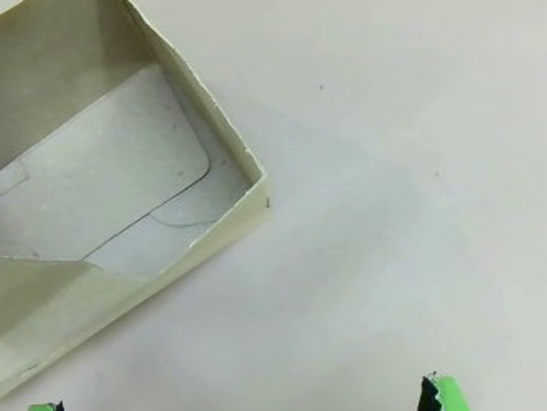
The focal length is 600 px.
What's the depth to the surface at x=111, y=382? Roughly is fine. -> roughly 232mm
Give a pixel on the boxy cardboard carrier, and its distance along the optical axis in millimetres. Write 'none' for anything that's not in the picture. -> x=63, y=207, 243mm
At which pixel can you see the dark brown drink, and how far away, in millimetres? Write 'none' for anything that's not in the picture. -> none
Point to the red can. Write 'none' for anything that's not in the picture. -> none
